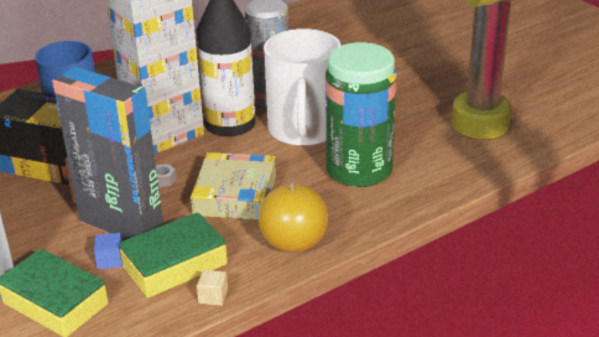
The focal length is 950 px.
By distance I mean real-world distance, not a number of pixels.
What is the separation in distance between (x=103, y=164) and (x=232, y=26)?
0.795 feet

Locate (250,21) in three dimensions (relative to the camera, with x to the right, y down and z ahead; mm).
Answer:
(-60, -179, 1161)

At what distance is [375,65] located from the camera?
3.301 feet

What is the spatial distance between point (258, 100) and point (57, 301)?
1.412 ft

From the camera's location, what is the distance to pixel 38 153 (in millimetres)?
1082

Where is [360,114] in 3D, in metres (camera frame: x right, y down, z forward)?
(0.065, -0.058, 1.018)

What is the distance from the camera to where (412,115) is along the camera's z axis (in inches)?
47.42

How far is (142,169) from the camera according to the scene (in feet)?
3.129

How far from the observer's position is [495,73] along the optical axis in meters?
1.117

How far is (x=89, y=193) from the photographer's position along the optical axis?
1.000 metres

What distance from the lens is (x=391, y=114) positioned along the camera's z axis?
1.040 meters

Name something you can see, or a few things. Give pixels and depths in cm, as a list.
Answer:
- box [109, 153]: 94.7 cm
- mug [297, 84]: 108.8 cm

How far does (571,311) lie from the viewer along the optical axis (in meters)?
2.265
